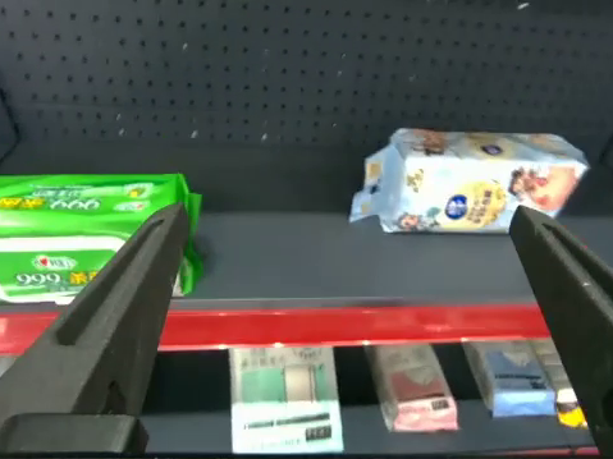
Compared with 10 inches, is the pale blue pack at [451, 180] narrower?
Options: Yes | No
Yes
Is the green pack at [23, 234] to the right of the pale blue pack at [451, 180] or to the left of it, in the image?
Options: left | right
left
